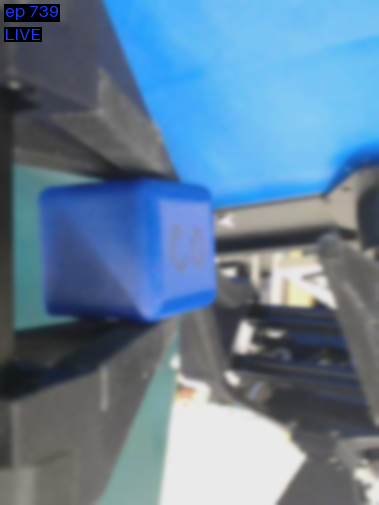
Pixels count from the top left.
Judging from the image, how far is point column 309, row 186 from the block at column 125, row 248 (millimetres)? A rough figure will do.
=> 550
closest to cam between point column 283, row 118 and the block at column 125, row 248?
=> block at column 125, row 248
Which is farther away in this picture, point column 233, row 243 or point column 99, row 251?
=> point column 233, row 243
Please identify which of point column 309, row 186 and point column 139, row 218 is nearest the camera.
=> point column 139, row 218
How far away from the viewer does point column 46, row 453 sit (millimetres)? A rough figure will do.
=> 78
